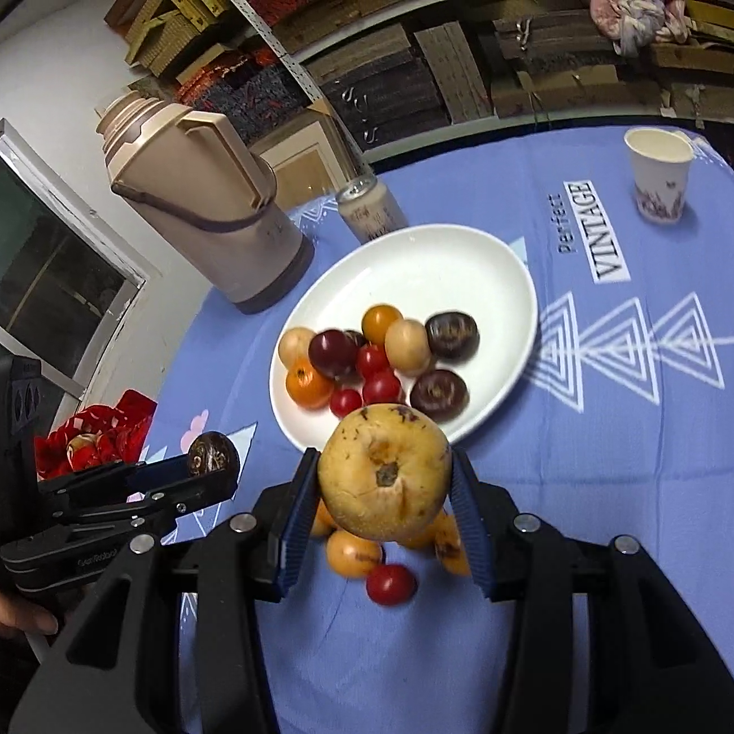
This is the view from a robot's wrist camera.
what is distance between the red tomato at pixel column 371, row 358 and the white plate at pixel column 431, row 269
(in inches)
5.1
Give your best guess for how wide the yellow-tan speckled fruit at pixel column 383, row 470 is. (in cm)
4.4
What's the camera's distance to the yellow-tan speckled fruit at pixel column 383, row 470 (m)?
0.104
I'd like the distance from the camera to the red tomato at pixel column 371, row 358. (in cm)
28.8
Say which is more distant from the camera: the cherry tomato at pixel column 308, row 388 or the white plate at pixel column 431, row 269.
white plate
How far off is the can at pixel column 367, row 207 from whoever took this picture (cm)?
35.3
